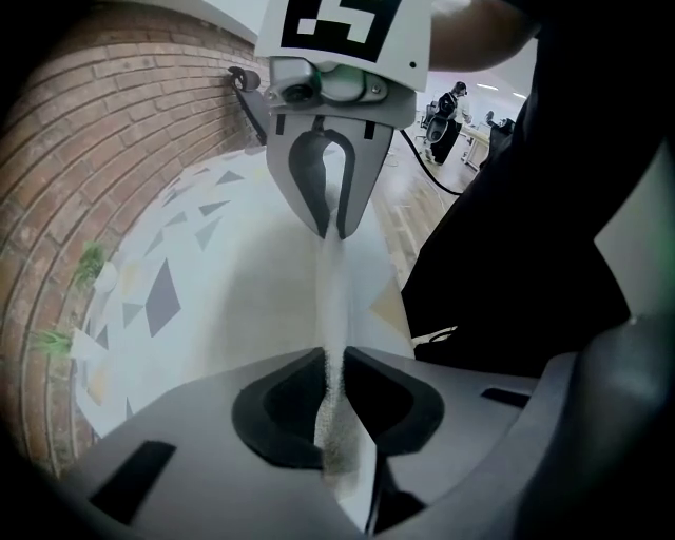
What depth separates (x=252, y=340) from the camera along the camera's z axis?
13.0cm

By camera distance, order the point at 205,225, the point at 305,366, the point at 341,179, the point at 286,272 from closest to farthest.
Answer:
the point at 305,366 → the point at 286,272 → the point at 205,225 → the point at 341,179

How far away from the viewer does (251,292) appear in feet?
0.513

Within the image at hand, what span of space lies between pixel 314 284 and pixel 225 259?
12.4 cm

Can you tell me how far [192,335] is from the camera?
0.419 feet

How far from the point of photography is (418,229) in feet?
4.245

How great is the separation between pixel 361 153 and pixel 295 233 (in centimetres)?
13.0

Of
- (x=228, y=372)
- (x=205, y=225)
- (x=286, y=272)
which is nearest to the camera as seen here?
(x=228, y=372)

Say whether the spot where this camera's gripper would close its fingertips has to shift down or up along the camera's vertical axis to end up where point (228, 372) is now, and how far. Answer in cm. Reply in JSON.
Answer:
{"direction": "down", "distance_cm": 3.8}

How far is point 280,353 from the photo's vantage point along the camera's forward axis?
0.125m

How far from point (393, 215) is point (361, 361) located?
1.523 meters

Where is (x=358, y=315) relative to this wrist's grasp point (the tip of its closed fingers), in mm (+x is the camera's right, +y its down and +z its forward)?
(15, -11, 33)

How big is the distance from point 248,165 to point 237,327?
0.421m

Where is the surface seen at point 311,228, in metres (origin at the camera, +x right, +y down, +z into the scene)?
(-0.021, -0.040, 0.147)

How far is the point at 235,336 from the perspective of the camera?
0.430ft

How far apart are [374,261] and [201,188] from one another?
1.437 ft

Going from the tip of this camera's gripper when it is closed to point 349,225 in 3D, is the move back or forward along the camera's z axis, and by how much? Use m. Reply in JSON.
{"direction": "forward", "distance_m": 0.027}

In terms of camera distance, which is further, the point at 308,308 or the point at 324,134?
the point at 308,308

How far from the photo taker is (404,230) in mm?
1279

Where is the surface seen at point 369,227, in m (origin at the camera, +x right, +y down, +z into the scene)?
(0.048, -0.059, 0.207)

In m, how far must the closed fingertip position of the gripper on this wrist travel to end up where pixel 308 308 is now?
0.052

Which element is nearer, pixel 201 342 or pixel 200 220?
pixel 201 342

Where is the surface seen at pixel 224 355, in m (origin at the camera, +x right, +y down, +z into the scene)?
(-0.102, 0.080, 0.121)

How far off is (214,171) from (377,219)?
0.480 meters

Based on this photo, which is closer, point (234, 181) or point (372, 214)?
point (372, 214)

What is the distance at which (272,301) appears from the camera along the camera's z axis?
0.151 metres

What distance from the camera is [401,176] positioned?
6.074 feet
